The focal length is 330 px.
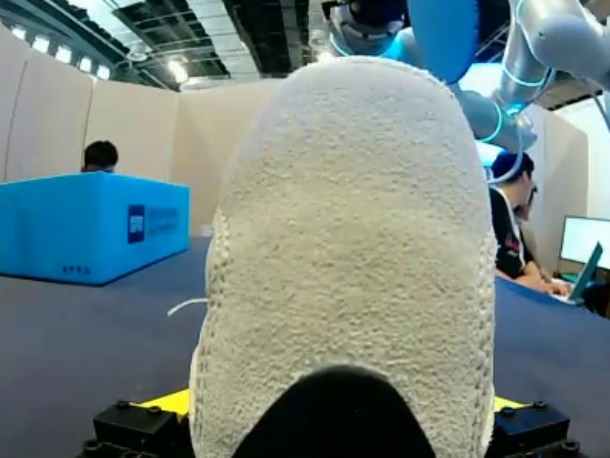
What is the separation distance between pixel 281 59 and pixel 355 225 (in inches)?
248.67

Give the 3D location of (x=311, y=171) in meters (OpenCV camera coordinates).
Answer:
(0.001, -0.011, 0.064)

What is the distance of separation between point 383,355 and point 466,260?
0.025m

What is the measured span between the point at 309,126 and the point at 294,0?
5.249 meters

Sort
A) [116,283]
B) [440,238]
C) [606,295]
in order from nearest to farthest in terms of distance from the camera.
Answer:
[440,238] < [116,283] < [606,295]

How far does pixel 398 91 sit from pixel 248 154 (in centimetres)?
3.6

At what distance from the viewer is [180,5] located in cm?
384.3

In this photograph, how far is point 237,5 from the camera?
4089 mm

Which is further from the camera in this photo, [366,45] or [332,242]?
[366,45]

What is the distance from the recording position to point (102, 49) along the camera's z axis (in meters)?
4.454

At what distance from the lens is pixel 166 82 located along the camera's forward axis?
17.460 feet

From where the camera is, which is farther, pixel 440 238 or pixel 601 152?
pixel 601 152

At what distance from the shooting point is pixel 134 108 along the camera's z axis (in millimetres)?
2288

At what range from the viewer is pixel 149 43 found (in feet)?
14.929

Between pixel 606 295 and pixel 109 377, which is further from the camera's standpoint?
pixel 606 295

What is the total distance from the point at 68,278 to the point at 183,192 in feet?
1.121

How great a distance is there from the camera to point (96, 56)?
4.427 m

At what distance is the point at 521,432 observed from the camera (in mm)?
52

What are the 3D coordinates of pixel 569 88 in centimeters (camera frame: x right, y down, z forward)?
(307.0, -182.4, 266.1)

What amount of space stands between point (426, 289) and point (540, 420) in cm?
5.1

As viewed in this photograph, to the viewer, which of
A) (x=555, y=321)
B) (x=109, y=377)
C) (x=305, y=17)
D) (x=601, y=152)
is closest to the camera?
(x=109, y=377)

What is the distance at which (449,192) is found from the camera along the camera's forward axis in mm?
62

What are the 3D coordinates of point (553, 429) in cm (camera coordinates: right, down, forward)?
(6.1, 4.8, 5.1)
